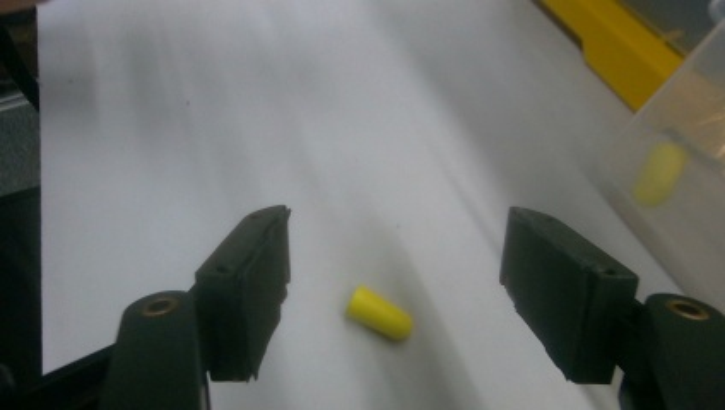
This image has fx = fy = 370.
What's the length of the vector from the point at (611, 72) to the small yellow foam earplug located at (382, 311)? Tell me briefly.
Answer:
Looks like 6.8 inches.
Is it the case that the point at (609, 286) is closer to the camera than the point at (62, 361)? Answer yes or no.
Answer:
yes
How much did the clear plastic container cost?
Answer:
Can't tell from the photo.
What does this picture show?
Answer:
A dark two-fingered gripper is open over a white surface with a small yellow cylindrical piece between its fingers, and a clear container holding another yellow piece is off to the right.
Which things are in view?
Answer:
Two dark gripper fingers, small yellow plug-like pieces, a clear plastic container, a yellow-edged object and a white surface.
